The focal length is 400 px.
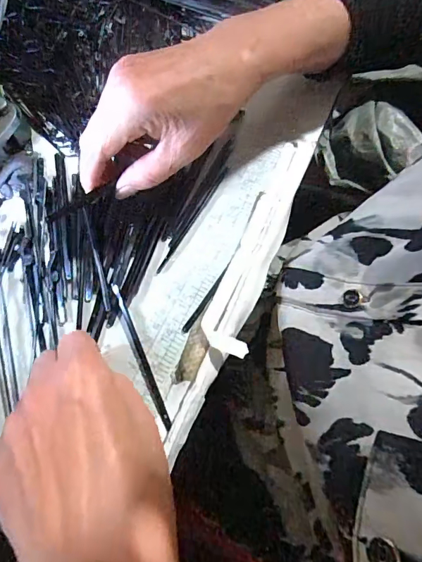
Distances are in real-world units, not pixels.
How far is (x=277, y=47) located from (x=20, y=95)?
225mm

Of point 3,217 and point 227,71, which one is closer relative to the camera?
point 227,71

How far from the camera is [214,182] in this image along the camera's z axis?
302 mm

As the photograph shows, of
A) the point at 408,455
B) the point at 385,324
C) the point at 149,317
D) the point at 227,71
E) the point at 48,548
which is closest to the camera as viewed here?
the point at 48,548

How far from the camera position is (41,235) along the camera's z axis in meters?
0.28

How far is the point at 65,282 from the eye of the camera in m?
0.28

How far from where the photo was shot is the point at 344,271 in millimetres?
280

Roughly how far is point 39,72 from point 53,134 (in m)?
0.07

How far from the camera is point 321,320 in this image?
0.28m

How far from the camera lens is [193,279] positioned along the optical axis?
11.33 inches

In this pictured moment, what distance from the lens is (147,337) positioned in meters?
0.28

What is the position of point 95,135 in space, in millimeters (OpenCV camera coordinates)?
(-68, -86, 214)

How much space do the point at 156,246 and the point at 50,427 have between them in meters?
0.15

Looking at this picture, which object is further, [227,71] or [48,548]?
[227,71]

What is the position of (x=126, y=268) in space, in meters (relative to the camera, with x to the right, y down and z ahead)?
(-0.063, -0.012, 0.285)

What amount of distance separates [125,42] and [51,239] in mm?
199

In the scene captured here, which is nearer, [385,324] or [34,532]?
[34,532]

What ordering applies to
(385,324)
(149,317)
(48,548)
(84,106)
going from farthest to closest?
(84,106), (149,317), (385,324), (48,548)

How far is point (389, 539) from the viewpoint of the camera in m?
0.20

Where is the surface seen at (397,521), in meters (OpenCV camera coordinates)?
(0.069, 0.089, 0.195)

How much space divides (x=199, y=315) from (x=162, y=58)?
0.17 m

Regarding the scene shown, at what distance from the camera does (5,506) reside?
0.17 metres

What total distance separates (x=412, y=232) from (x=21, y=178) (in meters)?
0.27
